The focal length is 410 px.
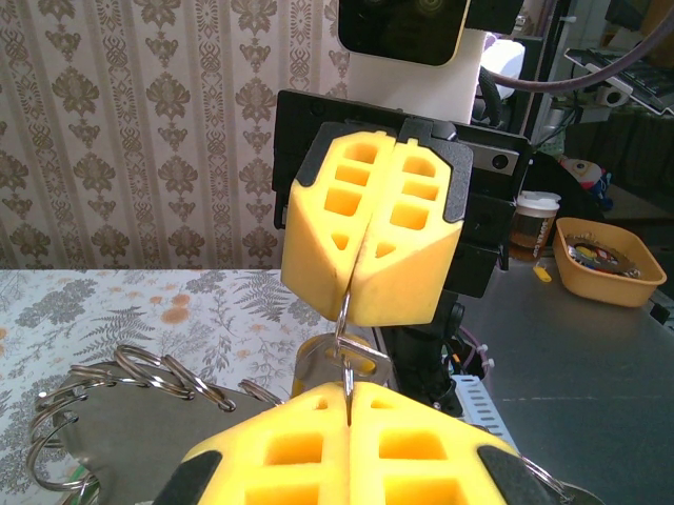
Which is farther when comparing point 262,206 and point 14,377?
point 262,206

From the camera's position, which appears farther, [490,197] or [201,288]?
[201,288]

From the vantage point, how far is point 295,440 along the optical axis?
72 mm

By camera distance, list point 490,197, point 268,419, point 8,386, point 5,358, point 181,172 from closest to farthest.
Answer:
point 268,419 < point 490,197 < point 8,386 < point 5,358 < point 181,172

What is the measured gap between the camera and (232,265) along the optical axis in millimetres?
835

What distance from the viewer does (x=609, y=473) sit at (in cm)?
45.7

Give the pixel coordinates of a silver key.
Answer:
(363, 363)

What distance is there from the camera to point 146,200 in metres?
0.75

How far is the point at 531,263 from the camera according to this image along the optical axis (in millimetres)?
845

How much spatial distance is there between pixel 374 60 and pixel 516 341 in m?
0.59

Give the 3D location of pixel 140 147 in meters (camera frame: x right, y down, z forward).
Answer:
(-0.343, -0.181, 0.699)

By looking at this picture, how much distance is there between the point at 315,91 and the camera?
27.04 inches

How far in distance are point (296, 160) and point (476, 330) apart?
22.39 inches

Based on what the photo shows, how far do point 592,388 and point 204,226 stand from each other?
69.1 centimetres

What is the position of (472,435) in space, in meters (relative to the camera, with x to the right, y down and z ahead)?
(0.022, 0.030, 0.067)

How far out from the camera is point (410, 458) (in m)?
0.07

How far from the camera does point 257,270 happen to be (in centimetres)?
76.3

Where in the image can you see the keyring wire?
[344, 317]

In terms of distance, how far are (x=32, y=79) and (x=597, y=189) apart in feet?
4.68
